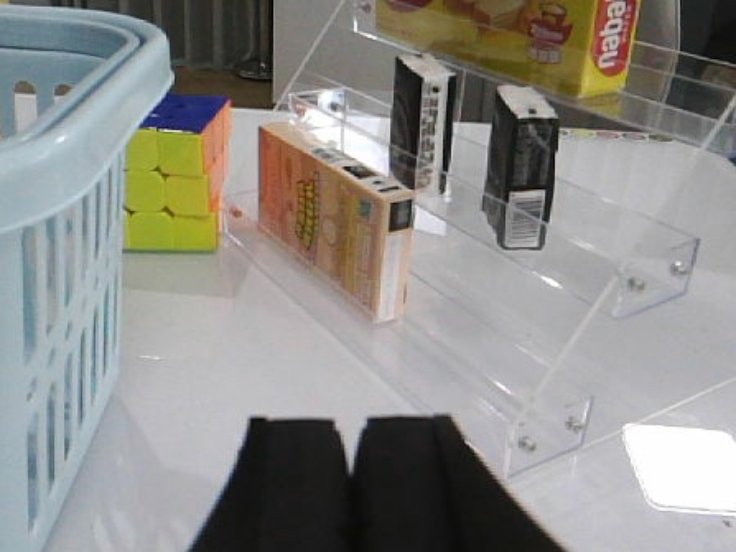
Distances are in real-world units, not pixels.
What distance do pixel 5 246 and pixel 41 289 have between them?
3.7cm

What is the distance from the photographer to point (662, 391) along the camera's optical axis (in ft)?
1.518

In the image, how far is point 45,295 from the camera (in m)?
0.267

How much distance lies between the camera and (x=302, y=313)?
0.511m

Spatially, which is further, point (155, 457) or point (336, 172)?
point (336, 172)

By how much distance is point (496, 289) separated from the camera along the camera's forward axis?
0.556m

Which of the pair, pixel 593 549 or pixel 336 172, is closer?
pixel 593 549

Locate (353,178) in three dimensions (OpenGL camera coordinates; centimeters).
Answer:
(-0.9, 5.8, -48.0)

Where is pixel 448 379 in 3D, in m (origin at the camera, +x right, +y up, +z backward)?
(0.045, -0.058, -0.457)

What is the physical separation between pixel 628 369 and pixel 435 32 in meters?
0.243

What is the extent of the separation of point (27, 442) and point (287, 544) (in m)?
0.218

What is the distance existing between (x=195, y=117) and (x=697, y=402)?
36.1 cm

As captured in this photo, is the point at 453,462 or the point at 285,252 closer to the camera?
the point at 453,462

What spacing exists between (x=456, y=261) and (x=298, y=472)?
49.7 centimetres

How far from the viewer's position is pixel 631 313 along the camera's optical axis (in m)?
0.382

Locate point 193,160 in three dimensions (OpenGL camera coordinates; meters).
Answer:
(-0.116, 0.077, -0.533)

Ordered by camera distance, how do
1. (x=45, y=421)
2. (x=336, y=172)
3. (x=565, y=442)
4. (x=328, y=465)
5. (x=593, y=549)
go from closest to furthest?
(x=328, y=465), (x=45, y=421), (x=593, y=549), (x=565, y=442), (x=336, y=172)

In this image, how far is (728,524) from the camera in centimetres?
37.2

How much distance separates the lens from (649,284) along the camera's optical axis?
1.260ft

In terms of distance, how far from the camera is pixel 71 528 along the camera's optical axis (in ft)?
1.118

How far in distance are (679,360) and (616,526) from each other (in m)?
0.158

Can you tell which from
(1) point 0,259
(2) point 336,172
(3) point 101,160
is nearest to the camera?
(1) point 0,259

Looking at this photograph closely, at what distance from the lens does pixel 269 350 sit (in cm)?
47.1
